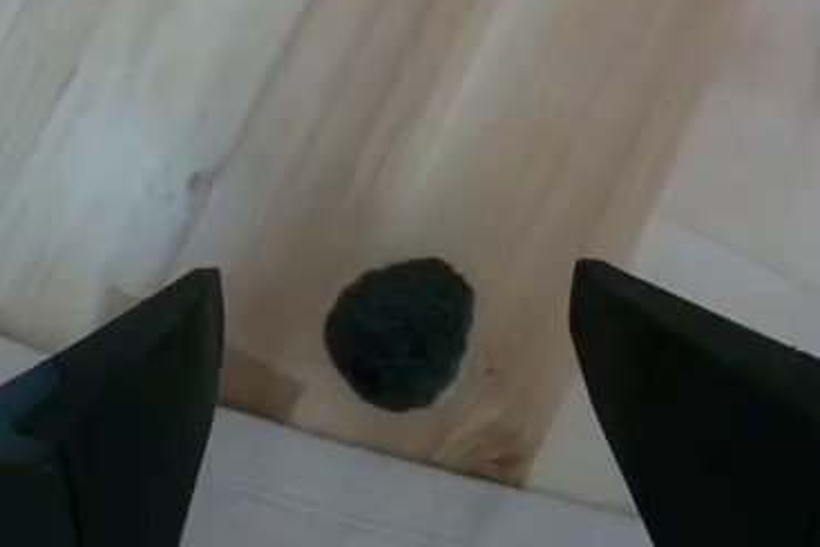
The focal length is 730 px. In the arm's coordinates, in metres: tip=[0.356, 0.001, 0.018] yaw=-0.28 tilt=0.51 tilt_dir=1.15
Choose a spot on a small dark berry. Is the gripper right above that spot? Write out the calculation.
Small dark berry: pixel (403, 333)
Spot straight below the gripper: (383, 295)
Offset right in the picture ≈ 0.003 m
Offset up in the picture ≈ -0.006 m
Picture right, in the arm's axes = (cos(yaw), sin(yaw)) = (cos(-0.28), sin(-0.28)) = (0.961, -0.276)
Picture up, in the arm's axes = (-sin(yaw), cos(yaw)) = (0.276, 0.961)
Move = offset right * picture right + offset up * picture up = 0.003 * (0.961, -0.276) + (-0.006) * (0.276, 0.961) = (0.001, -0.007) m
Target = tip + move = (0.356, 0.001) + (0.001, -0.007) = (0.357, -0.006) m
Length of the move = sqrt(0.001^2 + (-0.007)^2) = 0.007 m
Lined up (within 0.02 m)? 0.007 < 0.02, so yes
